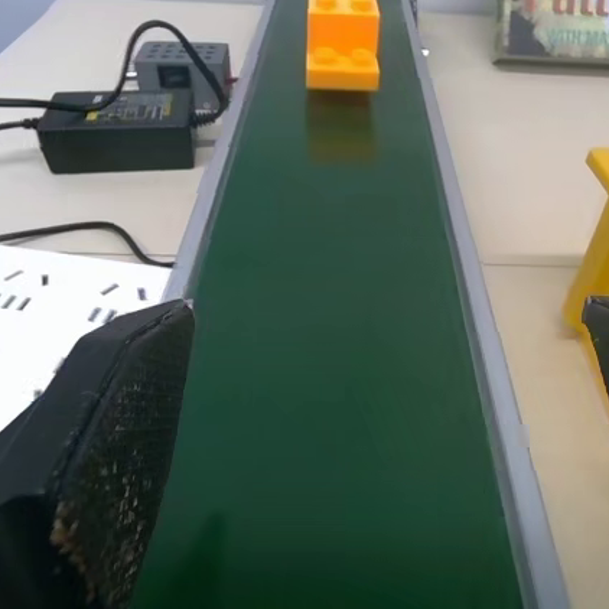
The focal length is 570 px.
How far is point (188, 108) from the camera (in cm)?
35.2
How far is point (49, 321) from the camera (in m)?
0.223
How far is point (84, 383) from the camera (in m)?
0.066
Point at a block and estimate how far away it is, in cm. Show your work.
Pixel: (342, 38)
Edges: (308, 36), (378, 36)
Apparent span = 378 - 308 = 70 px
True span ≈ 3.4 cm
Distance = focal length · true span / apparent span = 570 · 3.4 / 70 = 27.7 cm
